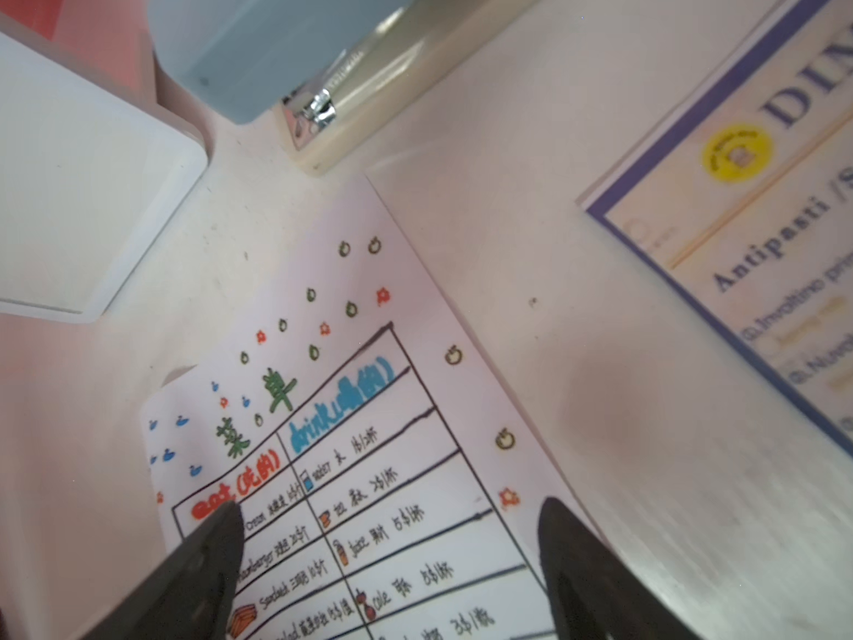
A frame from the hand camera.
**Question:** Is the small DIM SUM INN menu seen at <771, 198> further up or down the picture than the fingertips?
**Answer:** up

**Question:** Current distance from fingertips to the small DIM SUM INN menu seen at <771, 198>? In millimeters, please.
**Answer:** 118

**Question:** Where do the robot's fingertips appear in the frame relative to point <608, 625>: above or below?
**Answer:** above

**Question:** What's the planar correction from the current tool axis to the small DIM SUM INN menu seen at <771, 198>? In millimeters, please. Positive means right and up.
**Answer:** 91, 70

